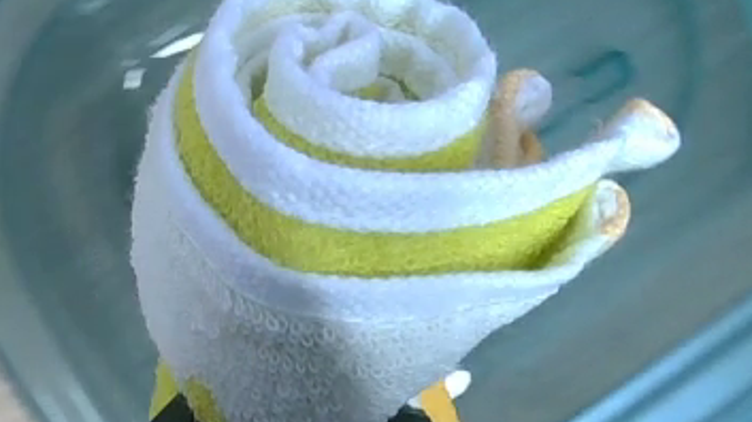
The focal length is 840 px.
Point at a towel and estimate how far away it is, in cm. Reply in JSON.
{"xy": [352, 207], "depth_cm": 8.4}
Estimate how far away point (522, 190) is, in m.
0.087
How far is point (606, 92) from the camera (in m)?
0.325
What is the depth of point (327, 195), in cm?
8.4
